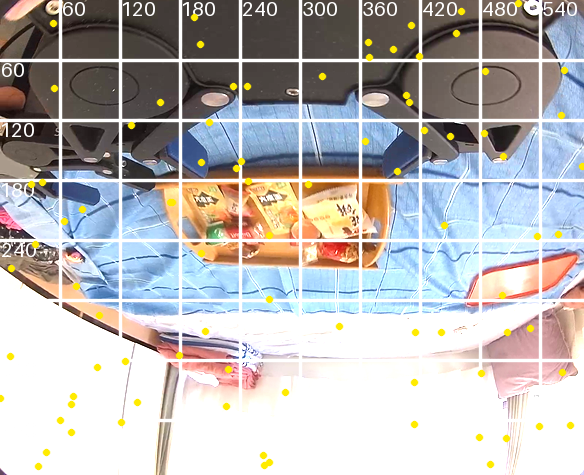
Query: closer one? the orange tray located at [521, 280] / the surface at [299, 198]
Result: the surface at [299, 198]
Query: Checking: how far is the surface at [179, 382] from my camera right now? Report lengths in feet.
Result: 5.5 feet
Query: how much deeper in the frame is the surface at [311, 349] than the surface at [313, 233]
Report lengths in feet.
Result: 3.2 feet
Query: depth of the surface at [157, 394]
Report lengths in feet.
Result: 4.6 feet
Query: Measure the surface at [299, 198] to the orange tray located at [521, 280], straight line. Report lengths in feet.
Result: 2.3 feet
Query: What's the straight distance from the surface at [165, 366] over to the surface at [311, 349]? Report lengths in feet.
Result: 3.2 feet
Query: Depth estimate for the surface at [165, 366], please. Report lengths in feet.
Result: 5.1 feet
